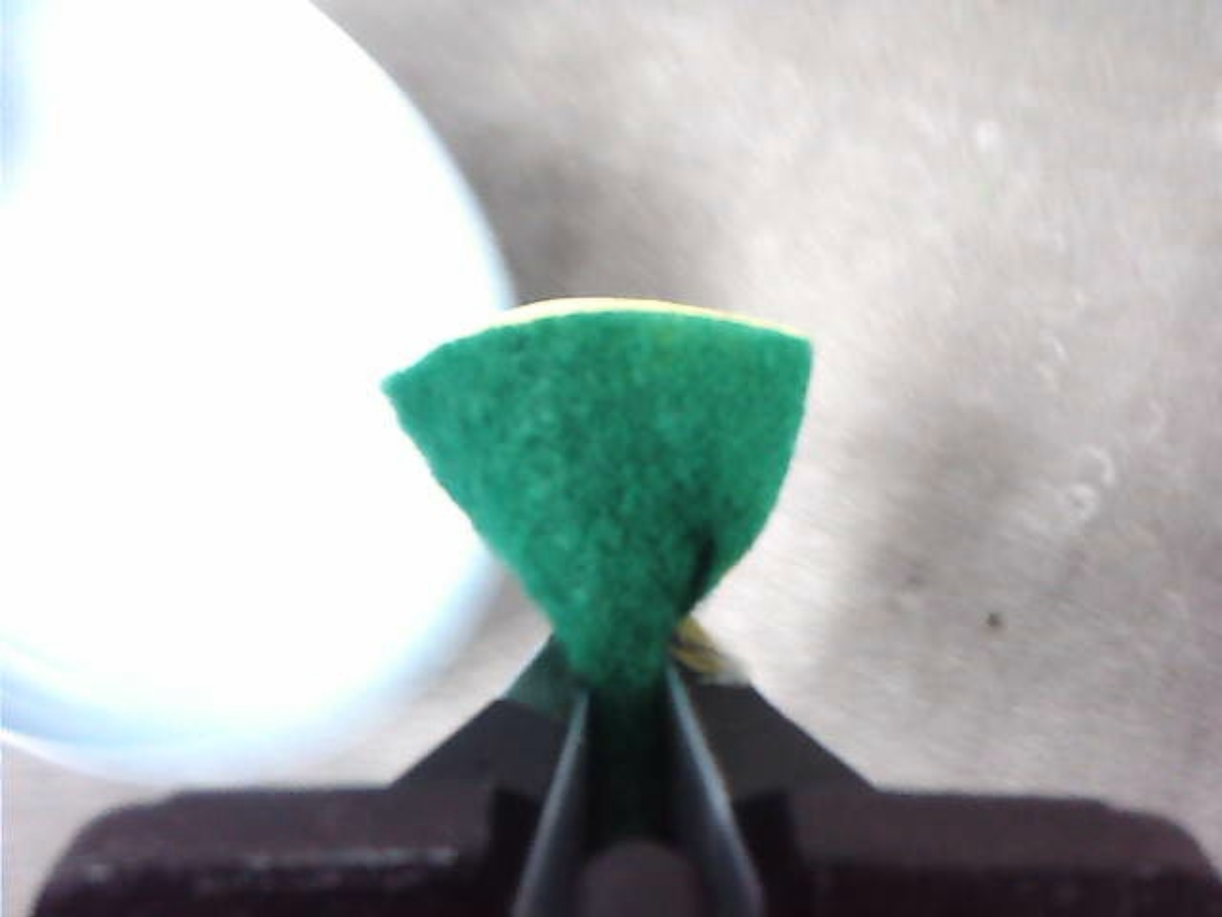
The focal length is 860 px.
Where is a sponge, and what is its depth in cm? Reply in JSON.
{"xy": [608, 438], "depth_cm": 10.5}
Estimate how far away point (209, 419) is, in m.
0.24
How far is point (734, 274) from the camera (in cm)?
30.0
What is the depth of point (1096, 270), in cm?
27.4
